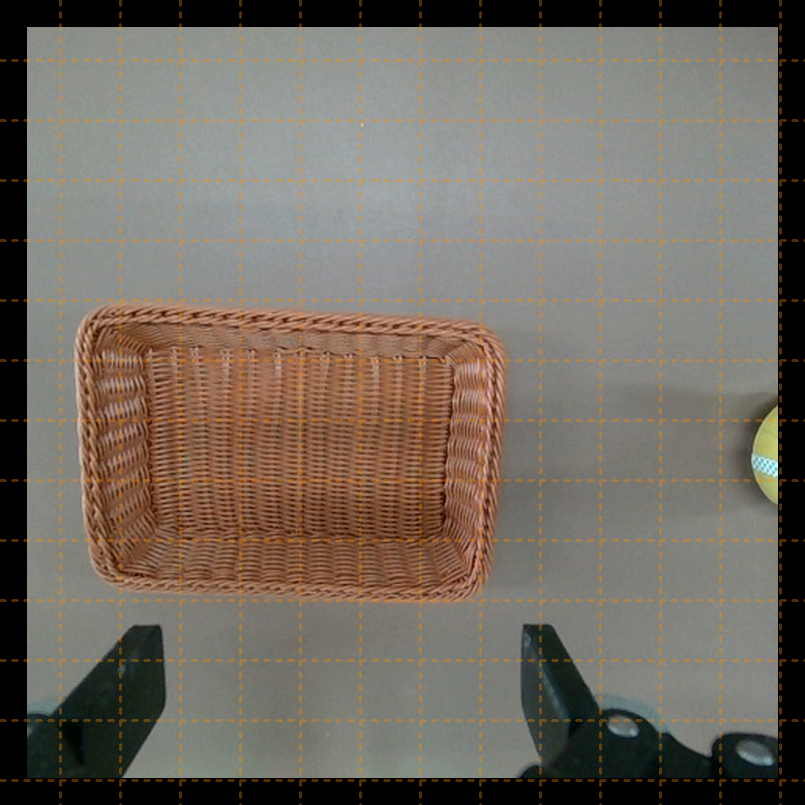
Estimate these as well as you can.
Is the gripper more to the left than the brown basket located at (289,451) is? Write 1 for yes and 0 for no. 0
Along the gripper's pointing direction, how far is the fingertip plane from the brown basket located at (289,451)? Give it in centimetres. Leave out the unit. 38.2
